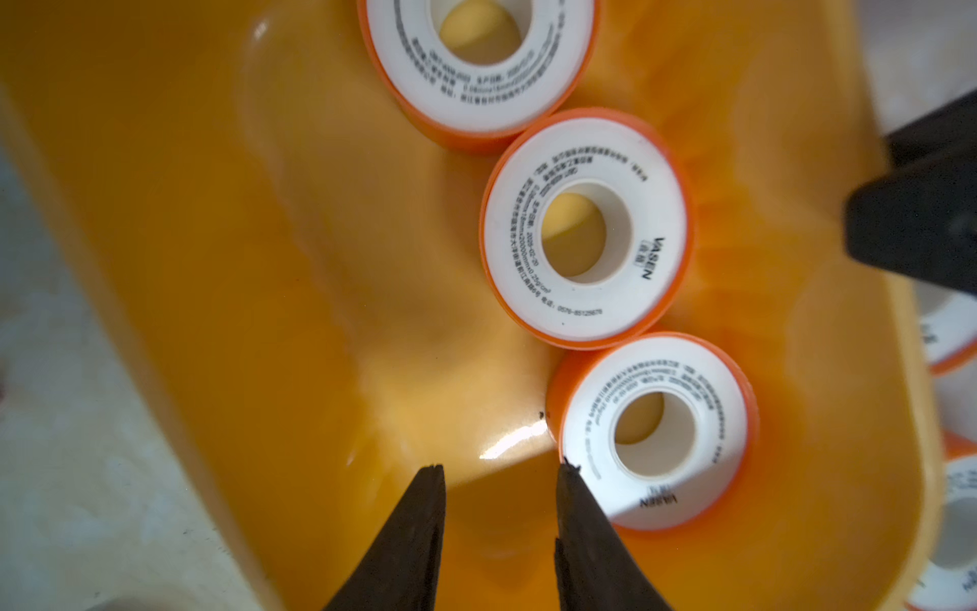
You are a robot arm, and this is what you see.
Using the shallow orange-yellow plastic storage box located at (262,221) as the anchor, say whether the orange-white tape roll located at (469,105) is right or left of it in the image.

right

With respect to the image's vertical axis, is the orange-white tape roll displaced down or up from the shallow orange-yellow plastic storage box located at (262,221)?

up

